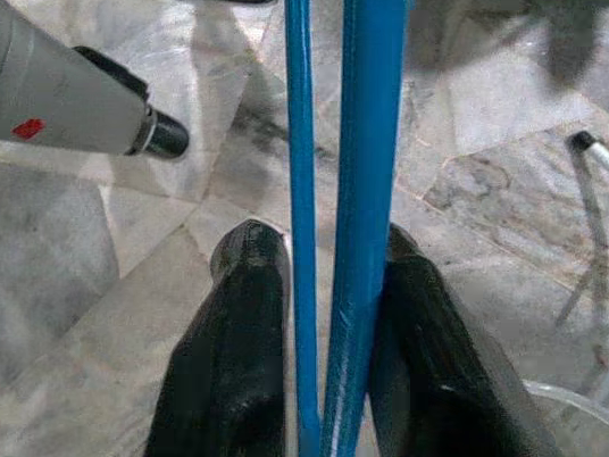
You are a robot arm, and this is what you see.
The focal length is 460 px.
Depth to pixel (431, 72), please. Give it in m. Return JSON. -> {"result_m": 0.804}
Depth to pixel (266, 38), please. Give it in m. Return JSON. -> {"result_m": 0.752}
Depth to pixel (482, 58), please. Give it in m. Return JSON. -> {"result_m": 0.812}
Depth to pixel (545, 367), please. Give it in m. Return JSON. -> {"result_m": 0.922}
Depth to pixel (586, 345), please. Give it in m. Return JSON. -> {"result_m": 0.925}
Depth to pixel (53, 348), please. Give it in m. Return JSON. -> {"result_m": 0.825}
